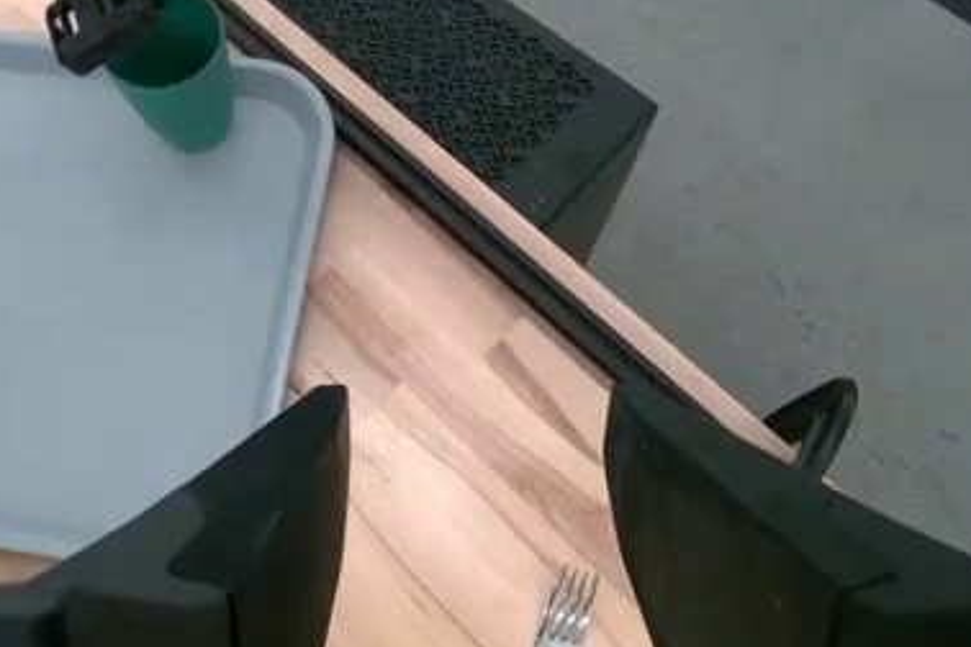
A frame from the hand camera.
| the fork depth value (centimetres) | 48.5 |
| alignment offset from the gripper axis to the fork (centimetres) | right by 8.6; down by 30.5 |
